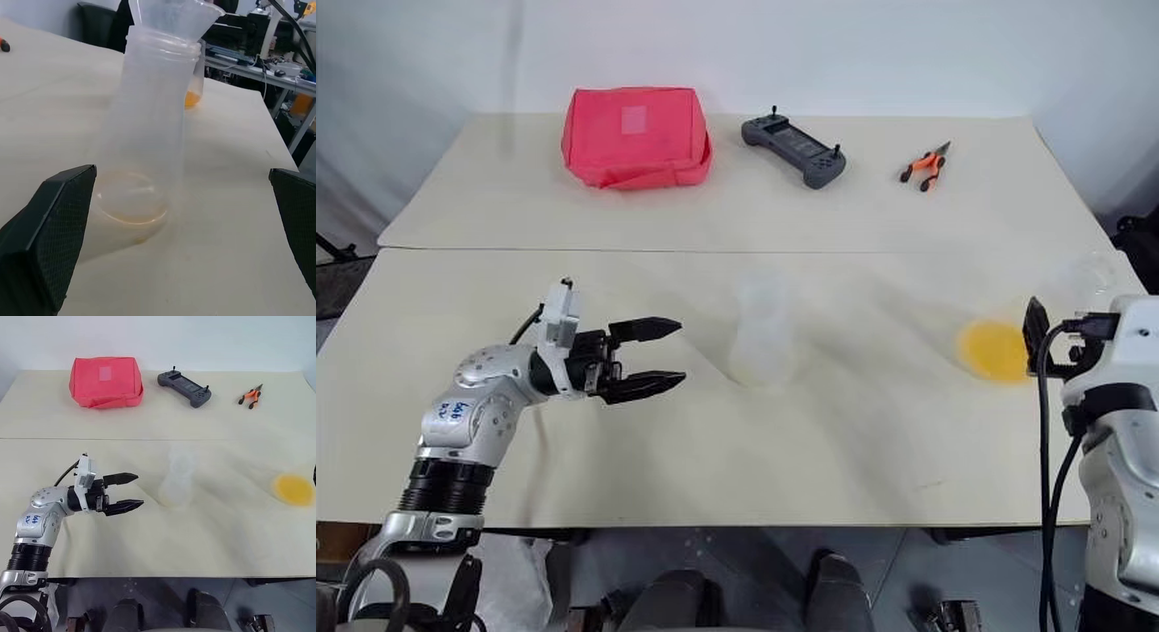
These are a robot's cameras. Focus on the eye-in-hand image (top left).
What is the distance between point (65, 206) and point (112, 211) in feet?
0.433

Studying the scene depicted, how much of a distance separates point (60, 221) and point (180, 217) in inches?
6.20

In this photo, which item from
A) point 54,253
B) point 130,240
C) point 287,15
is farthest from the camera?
point 287,15

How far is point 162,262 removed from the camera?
175mm

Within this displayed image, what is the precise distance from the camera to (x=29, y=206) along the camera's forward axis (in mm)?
67

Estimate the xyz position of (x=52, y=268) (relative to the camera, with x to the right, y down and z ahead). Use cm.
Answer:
(-2.6, 2.8, 6.5)

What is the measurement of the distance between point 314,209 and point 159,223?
14.4cm

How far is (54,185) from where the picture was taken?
0.247 feet

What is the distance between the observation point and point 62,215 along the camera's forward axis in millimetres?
70

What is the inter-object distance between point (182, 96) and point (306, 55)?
0.248 meters

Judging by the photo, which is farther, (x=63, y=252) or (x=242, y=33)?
(x=242, y=33)

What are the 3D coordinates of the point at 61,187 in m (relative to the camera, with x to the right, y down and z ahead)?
(-0.027, 0.008, 0.074)

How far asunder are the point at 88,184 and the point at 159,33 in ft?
0.297

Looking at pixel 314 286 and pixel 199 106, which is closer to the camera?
pixel 314 286

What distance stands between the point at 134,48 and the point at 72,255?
10.9 centimetres

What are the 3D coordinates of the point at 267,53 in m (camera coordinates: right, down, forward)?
(0.133, -0.127, 0.310)

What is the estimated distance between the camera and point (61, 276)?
70 mm

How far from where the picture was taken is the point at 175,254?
18.3 centimetres

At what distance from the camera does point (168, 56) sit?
141 mm

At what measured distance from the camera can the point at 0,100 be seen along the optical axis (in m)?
0.319

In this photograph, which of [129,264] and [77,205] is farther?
[129,264]

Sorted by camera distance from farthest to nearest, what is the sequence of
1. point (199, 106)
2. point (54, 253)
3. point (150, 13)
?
point (199, 106) > point (150, 13) > point (54, 253)

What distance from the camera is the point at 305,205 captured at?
0.076 metres
